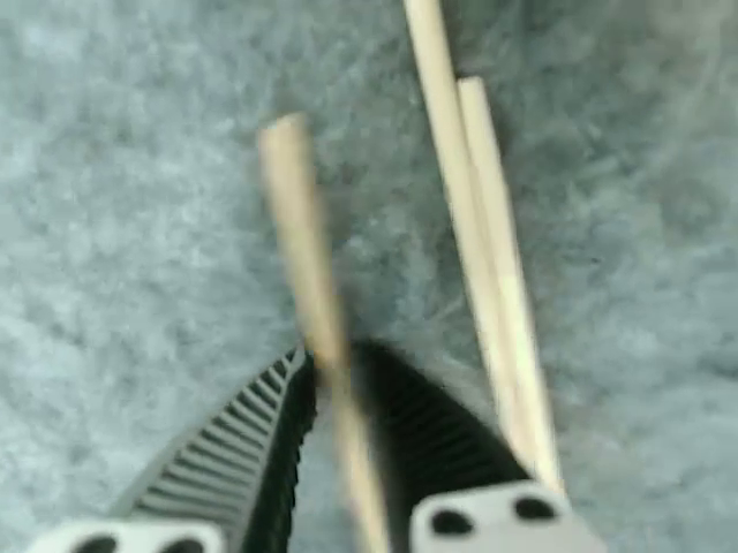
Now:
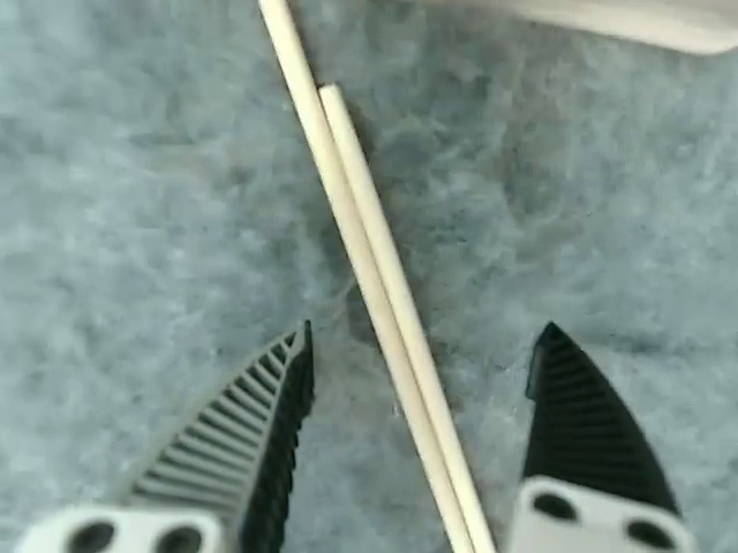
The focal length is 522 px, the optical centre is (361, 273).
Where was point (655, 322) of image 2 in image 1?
out of view
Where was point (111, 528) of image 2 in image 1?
on the gripper
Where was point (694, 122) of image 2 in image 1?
out of view
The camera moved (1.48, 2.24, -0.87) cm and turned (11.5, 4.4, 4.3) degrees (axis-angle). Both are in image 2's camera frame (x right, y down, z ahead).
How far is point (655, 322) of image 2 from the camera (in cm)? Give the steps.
Same point in image 1: out of view, so can't triangulate
Depth by eye ≈ 11.7 cm
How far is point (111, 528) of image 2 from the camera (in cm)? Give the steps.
Same point in image 1: it moves with the camera, so can't triangulate
Depth by eye ≈ 7.2 cm
